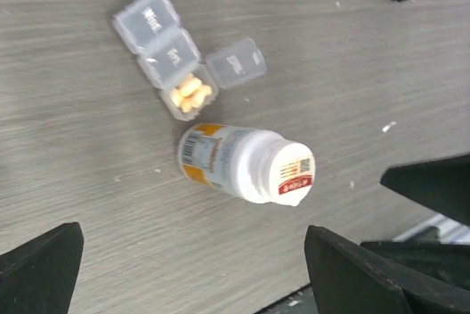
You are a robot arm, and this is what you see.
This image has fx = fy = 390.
1. Checking alignment with the white round plastic bottle: does the arm go left or right?
Right
2. How far apart are the fingertips and the black barcode at column 187, row 152? Give it in centimeters.
Approx. 15.6 cm
3. how far forward along the gripper's pointing direction is the white round plastic bottle relative to the finger tips
Give it in centimeters.
Approx. 8.8 cm
